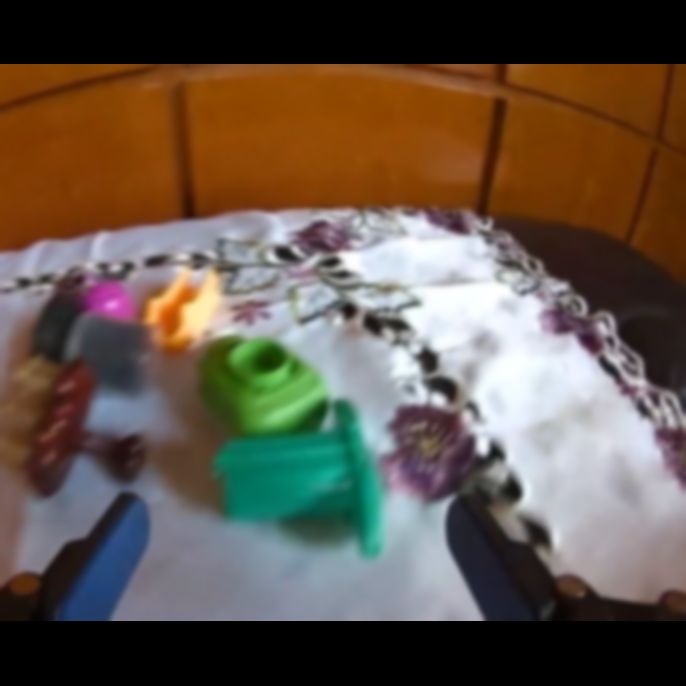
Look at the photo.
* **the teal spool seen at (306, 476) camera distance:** 150 mm
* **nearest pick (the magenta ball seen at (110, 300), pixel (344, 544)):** Pixel (344, 544)
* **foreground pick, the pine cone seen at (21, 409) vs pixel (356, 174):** The pine cone seen at (21, 409)
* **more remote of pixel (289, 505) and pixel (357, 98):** Pixel (357, 98)
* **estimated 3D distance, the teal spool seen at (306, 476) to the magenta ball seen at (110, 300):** 159 mm
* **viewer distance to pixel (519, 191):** 549 mm
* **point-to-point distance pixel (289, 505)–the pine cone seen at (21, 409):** 116 mm
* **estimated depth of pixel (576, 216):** 603 mm
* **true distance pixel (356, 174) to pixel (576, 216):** 390 mm
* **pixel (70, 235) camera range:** 411 mm
